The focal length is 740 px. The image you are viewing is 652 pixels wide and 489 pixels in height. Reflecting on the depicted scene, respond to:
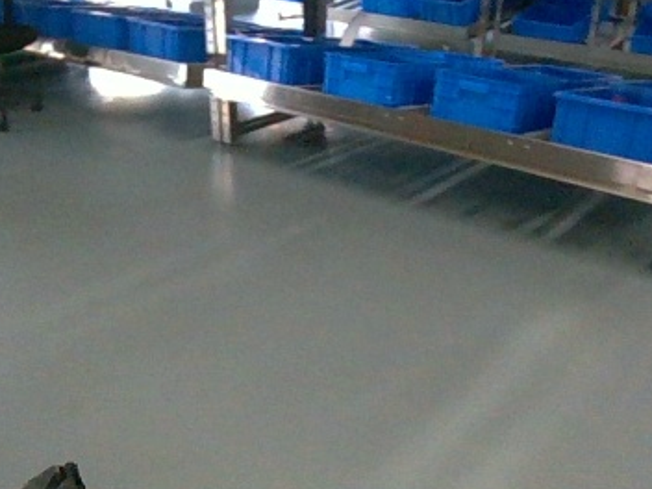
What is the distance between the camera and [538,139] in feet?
7.637

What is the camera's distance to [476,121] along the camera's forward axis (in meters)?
2.492

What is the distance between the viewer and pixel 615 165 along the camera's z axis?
219.9 cm

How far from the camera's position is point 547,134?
2.405m

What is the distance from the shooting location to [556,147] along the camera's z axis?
7.520 feet

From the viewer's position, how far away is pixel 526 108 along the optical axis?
8.019 feet
